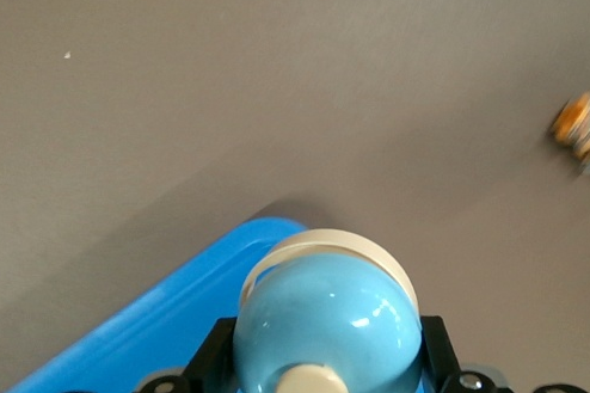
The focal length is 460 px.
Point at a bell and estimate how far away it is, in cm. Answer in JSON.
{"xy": [324, 333], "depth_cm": 12.2}
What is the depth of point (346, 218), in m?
0.323
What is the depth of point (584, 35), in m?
0.336
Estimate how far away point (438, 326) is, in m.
0.145
